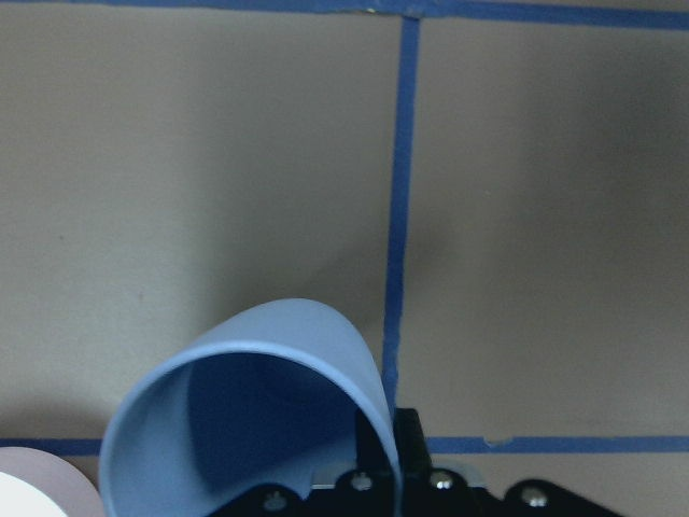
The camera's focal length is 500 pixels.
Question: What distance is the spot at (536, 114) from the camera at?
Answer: Around 26.2 centimetres.

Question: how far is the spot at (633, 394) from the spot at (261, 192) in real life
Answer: Around 23.2 centimetres.

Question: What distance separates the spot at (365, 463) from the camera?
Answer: Around 12.4 centimetres.

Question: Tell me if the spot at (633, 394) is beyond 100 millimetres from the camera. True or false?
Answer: True.

